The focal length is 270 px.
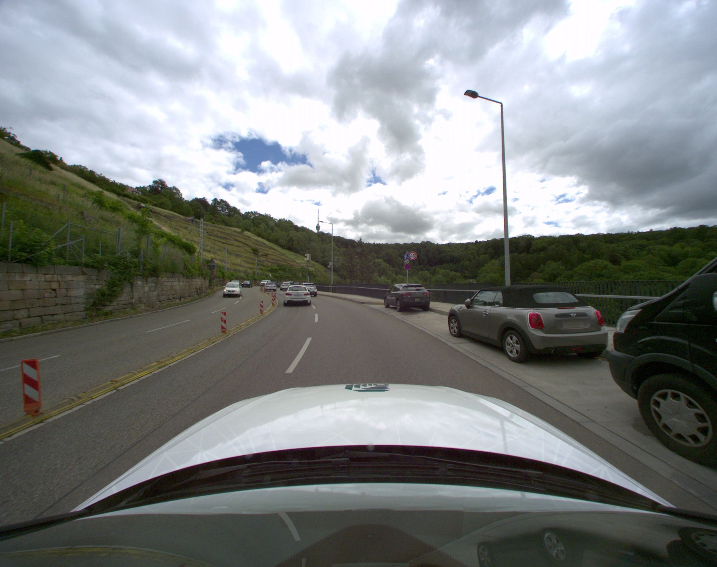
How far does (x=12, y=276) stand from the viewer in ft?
28.1

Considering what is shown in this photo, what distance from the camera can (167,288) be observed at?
698 inches

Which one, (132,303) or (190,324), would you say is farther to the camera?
(132,303)

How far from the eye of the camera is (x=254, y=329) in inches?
358

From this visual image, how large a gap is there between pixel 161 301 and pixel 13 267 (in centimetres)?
851

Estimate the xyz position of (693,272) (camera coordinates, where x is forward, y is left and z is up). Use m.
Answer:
(2.16, -2.66, 0.07)

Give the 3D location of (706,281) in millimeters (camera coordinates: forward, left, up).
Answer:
(2049, -2618, 4)

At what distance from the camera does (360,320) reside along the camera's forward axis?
11.0m

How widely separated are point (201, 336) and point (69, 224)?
43.7 feet

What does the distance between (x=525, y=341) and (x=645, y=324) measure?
96.2 inches

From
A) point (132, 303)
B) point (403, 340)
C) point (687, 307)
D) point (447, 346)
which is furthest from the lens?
point (132, 303)

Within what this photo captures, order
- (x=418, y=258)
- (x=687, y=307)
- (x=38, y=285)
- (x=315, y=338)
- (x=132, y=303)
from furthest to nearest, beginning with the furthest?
(x=418, y=258)
(x=132, y=303)
(x=38, y=285)
(x=315, y=338)
(x=687, y=307)

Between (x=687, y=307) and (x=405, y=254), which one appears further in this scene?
(x=405, y=254)

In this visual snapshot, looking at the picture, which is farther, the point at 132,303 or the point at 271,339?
the point at 132,303

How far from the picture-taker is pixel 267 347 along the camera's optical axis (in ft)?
21.5

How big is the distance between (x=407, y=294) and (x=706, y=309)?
11857 millimetres

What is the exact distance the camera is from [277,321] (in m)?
11.2

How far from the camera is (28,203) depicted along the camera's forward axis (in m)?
14.7

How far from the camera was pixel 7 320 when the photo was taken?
330 inches

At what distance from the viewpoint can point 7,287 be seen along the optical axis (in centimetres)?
839

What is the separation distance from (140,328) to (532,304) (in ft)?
42.1

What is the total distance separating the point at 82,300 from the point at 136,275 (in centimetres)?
384

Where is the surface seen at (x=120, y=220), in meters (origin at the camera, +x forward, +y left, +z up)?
(22.17, 20.10, 4.98)
